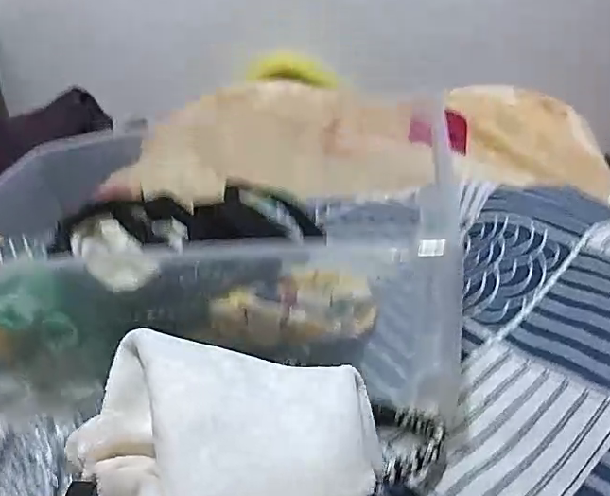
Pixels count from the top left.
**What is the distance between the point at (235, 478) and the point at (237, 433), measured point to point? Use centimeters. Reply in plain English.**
The estimated distance from the point at (237, 433) to the point at (235, 478) is 0.9 centimetres.

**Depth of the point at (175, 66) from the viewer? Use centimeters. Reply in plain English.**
The estimated depth of the point at (175, 66) from the camera is 161.3 centimetres.

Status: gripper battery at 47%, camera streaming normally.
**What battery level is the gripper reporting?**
The gripper battery is at 47%.

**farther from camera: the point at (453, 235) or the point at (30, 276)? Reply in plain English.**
From the camera's viewpoint, the farther of the point at (453, 235) and the point at (30, 276) is the point at (30, 276).

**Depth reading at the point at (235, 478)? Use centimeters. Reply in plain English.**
The point at (235, 478) lies at roughly 9.1 centimetres from the camera.

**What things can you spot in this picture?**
I can see a clear plastic bin with assorted items in it, a folded white cloth, a peach-coloured fabric item, something bright yellow behind it, and a patterned bedspread or cloth.

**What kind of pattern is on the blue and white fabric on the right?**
It has stripes along with curved, concentric lines in white on blue.

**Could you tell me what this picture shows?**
It is a blurry close view of a see-through plastic container and some soft fabric items on a blue and white patterned cloth, with a plain pale wall behind.

